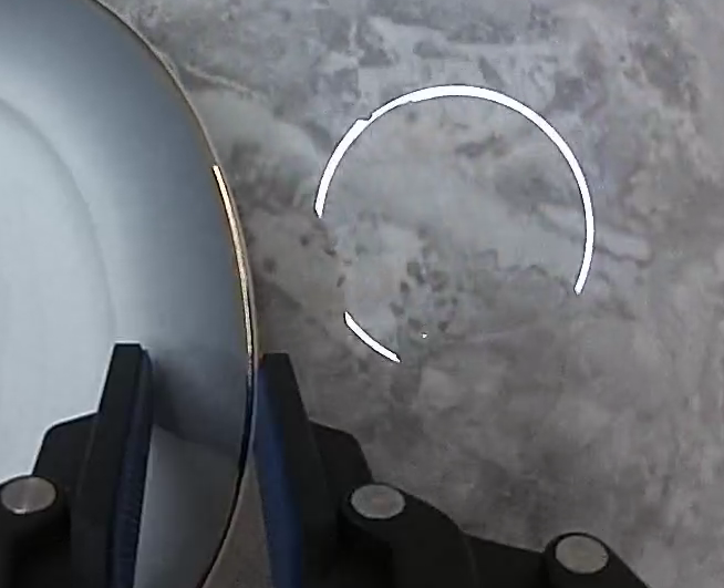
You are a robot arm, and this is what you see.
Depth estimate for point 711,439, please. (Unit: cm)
13.5 cm

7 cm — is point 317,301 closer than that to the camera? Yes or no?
No

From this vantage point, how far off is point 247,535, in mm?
153 mm

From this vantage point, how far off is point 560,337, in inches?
5.6 in

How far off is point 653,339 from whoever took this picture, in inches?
5.4 in

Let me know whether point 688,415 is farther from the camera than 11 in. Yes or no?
No

